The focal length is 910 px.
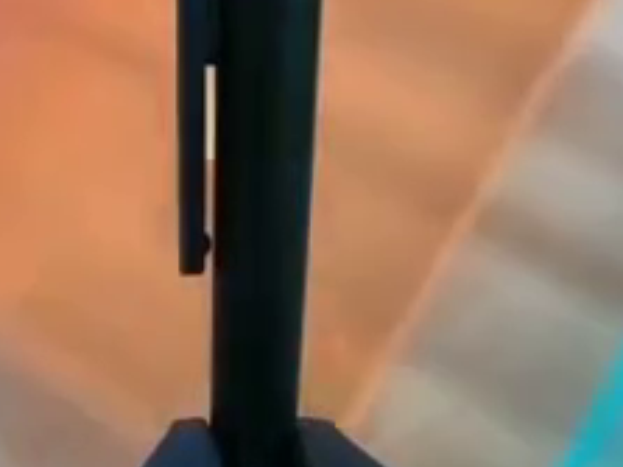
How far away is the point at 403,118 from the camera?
0.309 m

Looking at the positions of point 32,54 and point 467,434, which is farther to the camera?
point 32,54

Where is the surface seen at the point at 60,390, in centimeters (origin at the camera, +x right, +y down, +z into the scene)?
(-7.9, 4.9, 27.1)

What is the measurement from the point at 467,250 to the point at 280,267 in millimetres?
203

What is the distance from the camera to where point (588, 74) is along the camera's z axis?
315 mm

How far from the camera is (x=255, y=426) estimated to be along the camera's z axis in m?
0.095

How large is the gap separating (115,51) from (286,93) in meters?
0.248

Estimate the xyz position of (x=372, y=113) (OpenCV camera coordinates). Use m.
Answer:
(0.019, -0.039, 0.310)

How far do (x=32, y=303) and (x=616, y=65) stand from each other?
0.205 m

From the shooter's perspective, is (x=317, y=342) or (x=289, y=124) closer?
(x=289, y=124)

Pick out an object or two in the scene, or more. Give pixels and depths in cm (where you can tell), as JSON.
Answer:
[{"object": "clip", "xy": [199, 121]}, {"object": "black pen", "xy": [258, 110], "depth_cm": 8.9}]

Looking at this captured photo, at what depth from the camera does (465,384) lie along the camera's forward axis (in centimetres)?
27.3

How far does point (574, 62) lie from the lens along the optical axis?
0.317 metres

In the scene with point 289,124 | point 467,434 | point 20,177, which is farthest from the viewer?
point 20,177

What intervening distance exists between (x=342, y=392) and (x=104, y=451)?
7.4 cm

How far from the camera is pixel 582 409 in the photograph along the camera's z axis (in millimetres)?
270

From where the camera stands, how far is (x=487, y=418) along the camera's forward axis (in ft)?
0.883

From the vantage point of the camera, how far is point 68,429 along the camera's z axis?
0.266m
